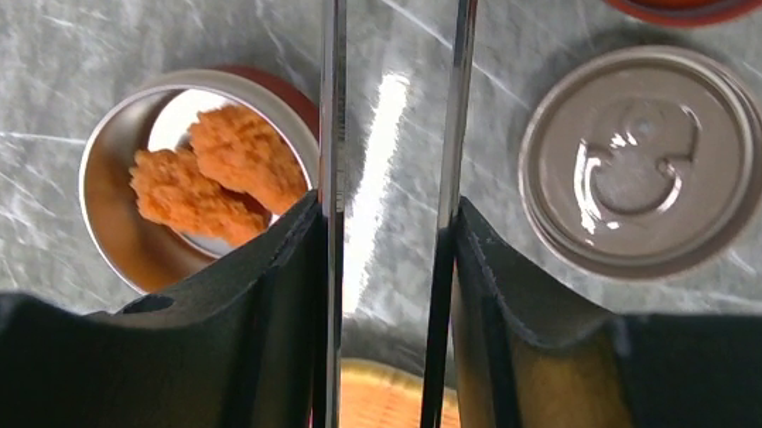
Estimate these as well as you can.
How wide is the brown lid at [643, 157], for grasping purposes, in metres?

0.119 m, roughly.

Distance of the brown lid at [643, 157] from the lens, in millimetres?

The depth is 271 mm.

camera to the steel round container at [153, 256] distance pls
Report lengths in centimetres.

Maybe 27.0 cm.

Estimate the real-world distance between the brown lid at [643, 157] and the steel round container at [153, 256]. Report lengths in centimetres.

24.6 cm or so.

